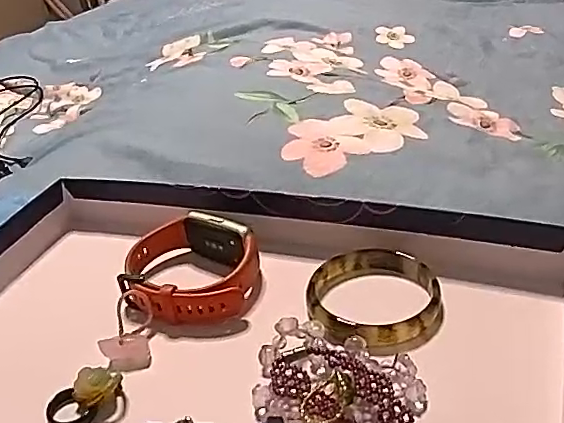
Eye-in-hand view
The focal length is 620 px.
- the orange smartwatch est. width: 0.07 m
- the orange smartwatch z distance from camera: 0.31 m
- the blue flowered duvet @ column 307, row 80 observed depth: 0.64 m
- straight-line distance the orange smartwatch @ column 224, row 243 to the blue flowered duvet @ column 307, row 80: 0.41 m
